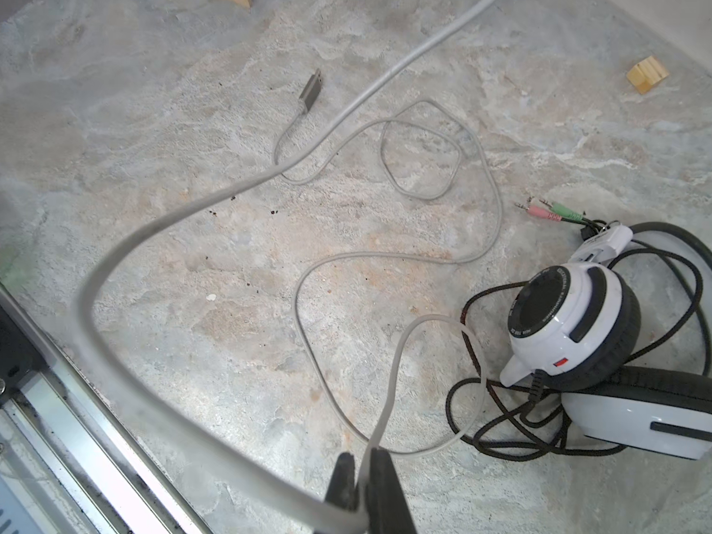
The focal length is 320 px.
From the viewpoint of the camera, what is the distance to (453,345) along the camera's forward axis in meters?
0.307

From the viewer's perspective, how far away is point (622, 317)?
0.218 metres

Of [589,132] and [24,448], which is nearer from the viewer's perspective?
[24,448]

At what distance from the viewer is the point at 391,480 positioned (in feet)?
0.249

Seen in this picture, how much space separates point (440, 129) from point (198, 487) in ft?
1.369

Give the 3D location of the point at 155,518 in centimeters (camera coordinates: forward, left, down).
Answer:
(26.6, 17.3, 20.4)

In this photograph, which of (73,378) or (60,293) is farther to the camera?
(60,293)

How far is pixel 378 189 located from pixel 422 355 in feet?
0.561

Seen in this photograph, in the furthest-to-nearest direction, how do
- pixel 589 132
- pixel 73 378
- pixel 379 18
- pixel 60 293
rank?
1. pixel 379 18
2. pixel 589 132
3. pixel 60 293
4. pixel 73 378

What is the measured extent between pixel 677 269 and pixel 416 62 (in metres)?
0.358

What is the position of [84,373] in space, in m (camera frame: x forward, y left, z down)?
(0.300, 0.256, 0.094)

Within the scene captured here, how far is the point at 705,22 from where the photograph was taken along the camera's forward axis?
0.395 metres

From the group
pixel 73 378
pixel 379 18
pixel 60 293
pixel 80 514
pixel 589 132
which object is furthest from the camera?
pixel 379 18

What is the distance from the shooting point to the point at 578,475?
27.6 centimetres

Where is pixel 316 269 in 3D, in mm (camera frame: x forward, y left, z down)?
(327, 41, 4)

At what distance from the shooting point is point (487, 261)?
330mm

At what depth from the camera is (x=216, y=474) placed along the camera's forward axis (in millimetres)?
277

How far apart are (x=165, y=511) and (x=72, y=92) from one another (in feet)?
1.406

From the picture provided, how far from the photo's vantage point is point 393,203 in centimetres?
34.7

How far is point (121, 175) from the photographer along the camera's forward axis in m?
0.354

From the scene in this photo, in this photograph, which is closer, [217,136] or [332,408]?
[332,408]

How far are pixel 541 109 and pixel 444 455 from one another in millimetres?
374

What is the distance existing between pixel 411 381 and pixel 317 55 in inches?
14.46
